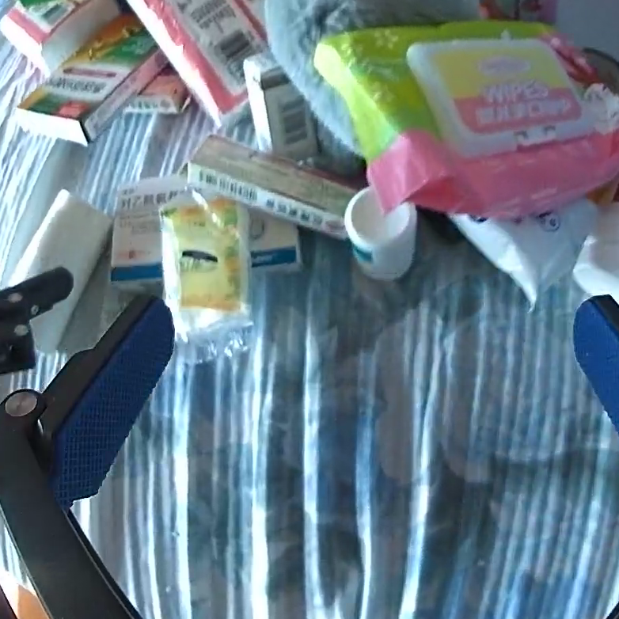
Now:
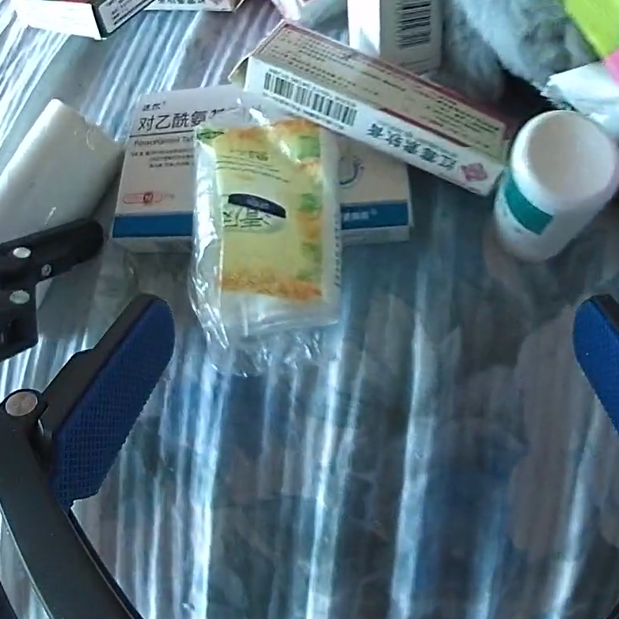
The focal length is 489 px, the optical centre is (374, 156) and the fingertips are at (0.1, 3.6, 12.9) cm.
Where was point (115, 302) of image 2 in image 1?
[113, 316]
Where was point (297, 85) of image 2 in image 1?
[219, 178]
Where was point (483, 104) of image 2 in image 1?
[344, 177]
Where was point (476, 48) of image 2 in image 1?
[335, 143]
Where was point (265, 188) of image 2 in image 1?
[204, 245]
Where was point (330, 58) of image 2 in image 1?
[240, 158]
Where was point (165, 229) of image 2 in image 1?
[144, 274]
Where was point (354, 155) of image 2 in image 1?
[260, 219]
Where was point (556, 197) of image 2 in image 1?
[369, 241]
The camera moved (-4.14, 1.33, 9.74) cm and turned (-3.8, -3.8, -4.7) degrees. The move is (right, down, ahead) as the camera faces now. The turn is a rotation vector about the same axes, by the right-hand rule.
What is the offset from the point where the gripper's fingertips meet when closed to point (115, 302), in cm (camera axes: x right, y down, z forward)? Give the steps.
Same point in image 1: (113, 316)
Lens distortion: too large to triangulate
Depth by eye ~ 18.0 cm
Right of the camera ~ -11.0 cm
Down from the camera ~ 6.2 cm
Offset = (right, down, depth) - fingertips = (-11.0, 6.2, 18.0) - (0.1, 3.6, 12.9) = (-11.1, 2.6, 5.1) cm
Between the fingers? no
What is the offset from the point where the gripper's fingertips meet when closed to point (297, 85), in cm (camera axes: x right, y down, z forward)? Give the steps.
Same point in image 1: (219, 178)
Lens distortion: small
Corrected for the turn = (219, 178) rotated by (3.8, 3.8, 4.7) degrees = (254, 134)
Parallax in y = 134 - 85 = 49 px
Pixels from centre = 134 - 156 = -22 px
Depth = (focal length * move down - pixels from centre * move ahead) / parallax = (489 * 1.33 - (-22) * 9.74) / 49 = (650.37 - (-214.28)) / 49 = 864.65 / 49 = 17.6 cm
Right of the camera = (x - centre x) * depth / focal length = (297 - 374) * 17.6 / 489 = -2.8 cm
Down from the camera = (y - centre y) * depth / focal length = (85 - 156) * 17.6 / 489 = -2.6 cm
Offset = (right, down, depth) - fingertips = (-2.8, -2.6, 17.6) - (0.1, 3.6, 12.9) = (-2.9, -6.2, 4.7) cm
Between the fingers? no
